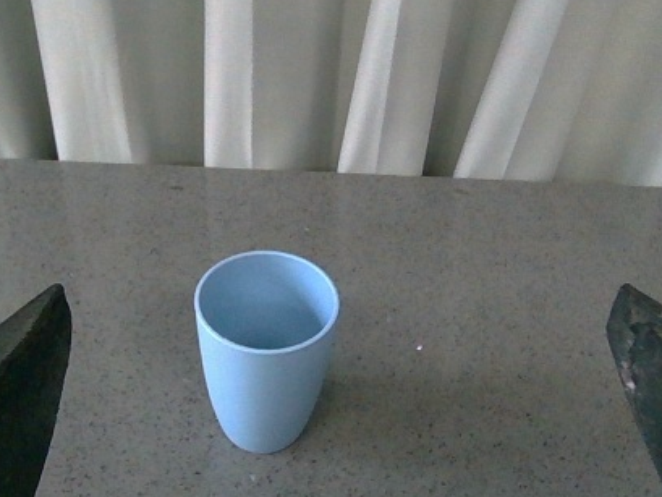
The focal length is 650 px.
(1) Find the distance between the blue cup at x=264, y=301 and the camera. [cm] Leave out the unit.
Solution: 39.7
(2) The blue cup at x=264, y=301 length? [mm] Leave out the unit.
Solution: 118
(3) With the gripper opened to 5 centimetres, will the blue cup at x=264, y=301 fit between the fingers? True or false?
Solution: False
